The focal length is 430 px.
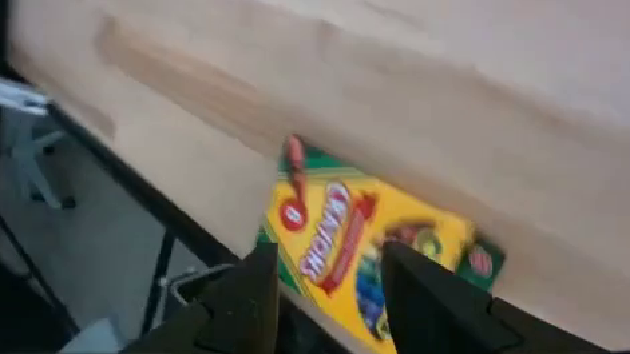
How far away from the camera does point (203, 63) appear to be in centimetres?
27.0

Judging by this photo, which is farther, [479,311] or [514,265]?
[514,265]

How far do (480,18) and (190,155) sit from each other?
0.621ft

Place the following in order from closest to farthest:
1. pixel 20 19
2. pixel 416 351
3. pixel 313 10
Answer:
pixel 416 351 → pixel 313 10 → pixel 20 19

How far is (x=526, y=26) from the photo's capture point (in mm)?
162

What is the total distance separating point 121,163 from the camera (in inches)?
13.25

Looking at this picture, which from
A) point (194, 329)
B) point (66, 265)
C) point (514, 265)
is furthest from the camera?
point (66, 265)

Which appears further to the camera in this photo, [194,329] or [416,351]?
[416,351]

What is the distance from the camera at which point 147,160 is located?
0.314 m

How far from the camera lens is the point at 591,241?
153 millimetres

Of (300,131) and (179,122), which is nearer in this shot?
(300,131)

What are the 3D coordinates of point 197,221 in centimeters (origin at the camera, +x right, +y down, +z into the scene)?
(-7.8, 2.9, 28.4)

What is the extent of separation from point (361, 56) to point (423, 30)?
0.100 ft

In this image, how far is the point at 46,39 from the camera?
1.322ft

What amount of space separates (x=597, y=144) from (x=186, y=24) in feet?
0.765

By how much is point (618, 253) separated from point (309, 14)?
0.165 metres

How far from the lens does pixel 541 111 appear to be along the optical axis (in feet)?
0.527

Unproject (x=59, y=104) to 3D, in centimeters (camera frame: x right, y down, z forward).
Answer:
(-23.7, -6.7, 39.6)

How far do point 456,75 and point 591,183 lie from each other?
2.48 inches

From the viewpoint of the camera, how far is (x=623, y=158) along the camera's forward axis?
0.147m

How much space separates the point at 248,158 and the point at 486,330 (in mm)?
201

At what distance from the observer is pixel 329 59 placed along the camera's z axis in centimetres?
21.4

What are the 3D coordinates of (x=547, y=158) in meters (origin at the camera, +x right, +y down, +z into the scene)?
(0.084, -0.007, 0.160)
